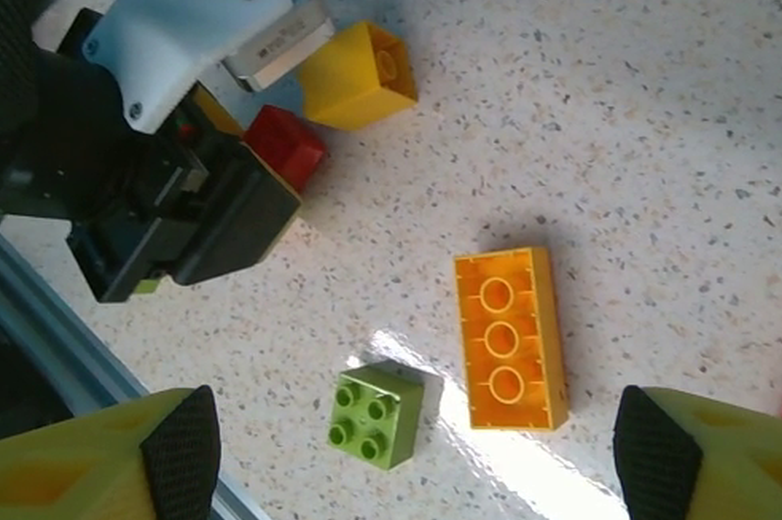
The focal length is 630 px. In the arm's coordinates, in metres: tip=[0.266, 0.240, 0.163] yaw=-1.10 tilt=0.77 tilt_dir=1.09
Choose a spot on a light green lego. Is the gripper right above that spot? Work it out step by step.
Light green lego: at (379, 414)
Where the gripper would land: (624, 336)
Error right in the picture ≈ -0.093 m
Error up in the picture ≈ -0.032 m
Picture right, in the arm's axes = (cos(yaw), sin(yaw)) = (cos(-1.10), sin(-1.10)) = (0.454, -0.891)
Picture up, in the arm's axes = (-sin(yaw), cos(yaw)) = (0.891, 0.454)
Move = error right × picture right + error up × picture up = -0.093 × (0.454, -0.891) + (-0.032) × (0.891, 0.454) = (-0.071, 0.068) m
New position = tip + move = (0.266, 0.240) + (-0.071, 0.068) = (0.195, 0.308) m
Distance to move = √((-0.071)² + 0.068²) = 0.098 m
Lined up (within 0.02 m)? 0.098 ≥ 0.02, so no
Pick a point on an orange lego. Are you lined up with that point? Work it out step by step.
Orange lego: at (508, 337)
Where the gripper would land: (624, 336)
Error right in the picture ≈ -0.037 m
Error up in the picture ≈ 0.000 m
Picture right, in the arm's axes = (cos(yaw), sin(yaw)) = (cos(-1.10), sin(-1.10)) = (0.454, -0.891)
Picture up, in the arm's axes = (-sin(yaw), cos(yaw)) = (0.891, 0.454)
Move = error right × picture right + error up × picture up = -0.037 × (0.454, -0.891) + 0.000 × (0.891, 0.454) = (-0.017, 0.033) m
New position = tip + move = (0.266, 0.240) + (-0.017, 0.033) = (0.249, 0.273) m
Distance to move = √((-0.017)² + 0.033²) = 0.037 m
Lined up (within 0.02 m)? 0.037 ≥ 0.02, so no
